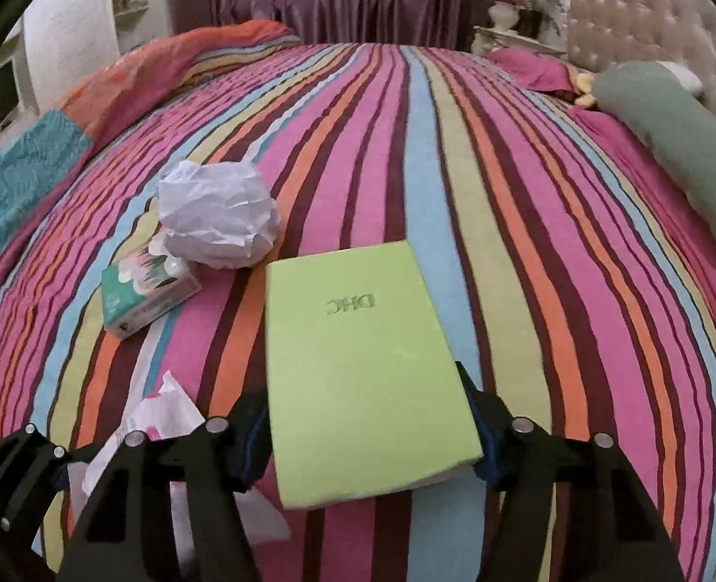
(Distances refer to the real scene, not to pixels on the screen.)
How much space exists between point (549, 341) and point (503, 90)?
1.927ft

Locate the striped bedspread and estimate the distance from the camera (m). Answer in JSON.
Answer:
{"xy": [533, 244], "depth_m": 0.185}

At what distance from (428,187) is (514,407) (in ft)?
0.569

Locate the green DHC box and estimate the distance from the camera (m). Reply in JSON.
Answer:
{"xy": [359, 361], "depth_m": 0.086}

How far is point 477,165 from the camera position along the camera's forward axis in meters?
0.247

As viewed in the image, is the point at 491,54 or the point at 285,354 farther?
the point at 491,54

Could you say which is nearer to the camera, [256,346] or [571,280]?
[256,346]

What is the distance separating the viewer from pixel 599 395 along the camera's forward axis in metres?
0.117

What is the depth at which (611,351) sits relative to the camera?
13.2 centimetres

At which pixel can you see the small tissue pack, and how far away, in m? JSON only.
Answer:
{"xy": [146, 293], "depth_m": 0.143}

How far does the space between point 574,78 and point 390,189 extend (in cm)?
74.0

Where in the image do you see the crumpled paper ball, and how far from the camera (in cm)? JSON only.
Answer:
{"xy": [217, 221], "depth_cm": 13.2}

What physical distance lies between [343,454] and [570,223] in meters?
0.251

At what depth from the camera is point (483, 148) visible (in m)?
0.270

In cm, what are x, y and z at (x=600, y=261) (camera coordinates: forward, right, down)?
(17.7, 19.2, -2.4)

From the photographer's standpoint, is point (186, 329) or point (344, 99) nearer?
point (186, 329)

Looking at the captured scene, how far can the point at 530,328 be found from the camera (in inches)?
5.73

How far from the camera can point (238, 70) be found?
2.045 ft

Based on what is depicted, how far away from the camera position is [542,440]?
2.41 inches

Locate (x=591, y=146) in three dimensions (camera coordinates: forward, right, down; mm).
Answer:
(321, 370, -232)

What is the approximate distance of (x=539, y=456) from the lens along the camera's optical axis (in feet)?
0.183
